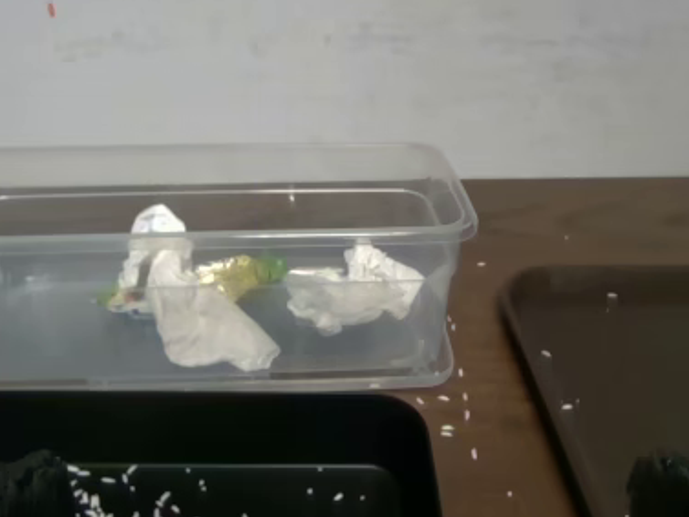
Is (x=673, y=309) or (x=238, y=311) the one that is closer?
(x=238, y=311)

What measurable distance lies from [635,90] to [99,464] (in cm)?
57.4

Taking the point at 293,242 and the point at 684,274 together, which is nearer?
the point at 293,242

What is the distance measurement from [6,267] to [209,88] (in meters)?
0.310

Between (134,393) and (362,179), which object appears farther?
(362,179)

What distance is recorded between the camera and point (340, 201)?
41.5cm

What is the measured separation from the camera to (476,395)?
345 millimetres

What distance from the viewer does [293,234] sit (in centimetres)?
29.5

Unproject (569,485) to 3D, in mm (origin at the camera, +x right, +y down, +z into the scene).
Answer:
(112, 113, 290)

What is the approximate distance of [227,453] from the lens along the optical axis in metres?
0.295

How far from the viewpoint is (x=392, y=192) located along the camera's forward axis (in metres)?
0.405

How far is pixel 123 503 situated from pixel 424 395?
169mm

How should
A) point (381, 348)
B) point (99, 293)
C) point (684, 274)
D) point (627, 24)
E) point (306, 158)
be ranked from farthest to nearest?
point (627, 24), point (684, 274), point (306, 158), point (381, 348), point (99, 293)

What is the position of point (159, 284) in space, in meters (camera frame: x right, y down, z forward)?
(-0.096, 0.013, 0.310)

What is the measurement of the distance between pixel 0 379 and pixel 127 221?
13.1 cm

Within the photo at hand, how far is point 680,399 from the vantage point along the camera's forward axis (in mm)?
339

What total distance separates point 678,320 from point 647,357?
0.056m

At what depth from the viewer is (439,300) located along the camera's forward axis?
328mm

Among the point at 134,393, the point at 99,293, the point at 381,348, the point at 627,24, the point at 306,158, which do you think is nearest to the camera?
the point at 134,393

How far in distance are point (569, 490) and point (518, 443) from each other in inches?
1.39

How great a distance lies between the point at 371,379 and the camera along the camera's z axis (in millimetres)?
351

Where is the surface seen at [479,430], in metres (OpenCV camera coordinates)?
(0.074, 0.094, 0.321)

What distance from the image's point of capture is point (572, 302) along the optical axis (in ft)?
1.399
